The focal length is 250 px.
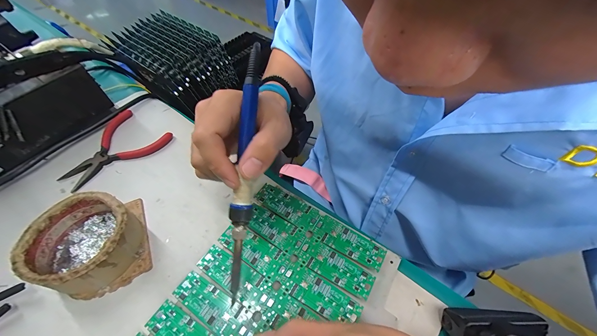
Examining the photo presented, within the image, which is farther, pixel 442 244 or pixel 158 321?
pixel 442 244

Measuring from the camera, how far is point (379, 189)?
0.352 meters

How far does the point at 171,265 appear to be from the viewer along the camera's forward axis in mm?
251

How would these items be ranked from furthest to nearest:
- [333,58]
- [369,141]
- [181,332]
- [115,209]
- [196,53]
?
[196,53] → [369,141] → [333,58] → [115,209] → [181,332]

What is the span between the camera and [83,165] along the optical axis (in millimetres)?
308

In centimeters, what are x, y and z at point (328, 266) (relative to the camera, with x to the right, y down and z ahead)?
(2.9, 9.5, 24.5)

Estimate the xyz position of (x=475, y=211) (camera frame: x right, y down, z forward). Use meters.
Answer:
(0.194, 0.047, 0.279)

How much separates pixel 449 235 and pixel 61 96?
1.662ft

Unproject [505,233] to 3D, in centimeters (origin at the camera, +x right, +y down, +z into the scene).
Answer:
(20.6, 6.5, 25.4)

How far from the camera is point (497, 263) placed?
0.884 ft

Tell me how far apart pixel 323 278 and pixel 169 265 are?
0.152 metres

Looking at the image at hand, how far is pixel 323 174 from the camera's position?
0.489 metres

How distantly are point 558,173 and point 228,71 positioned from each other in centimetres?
66.8

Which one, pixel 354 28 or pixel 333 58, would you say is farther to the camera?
pixel 333 58

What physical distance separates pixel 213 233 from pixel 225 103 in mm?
142

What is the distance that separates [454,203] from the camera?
29.8cm

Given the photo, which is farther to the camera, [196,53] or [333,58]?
[196,53]

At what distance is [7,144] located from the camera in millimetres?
286

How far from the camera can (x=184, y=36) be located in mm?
602

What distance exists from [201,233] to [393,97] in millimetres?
248

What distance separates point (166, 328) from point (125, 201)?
0.150 meters

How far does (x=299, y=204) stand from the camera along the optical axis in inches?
11.18

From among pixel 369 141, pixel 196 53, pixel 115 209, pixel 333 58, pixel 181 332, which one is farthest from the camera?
pixel 196 53
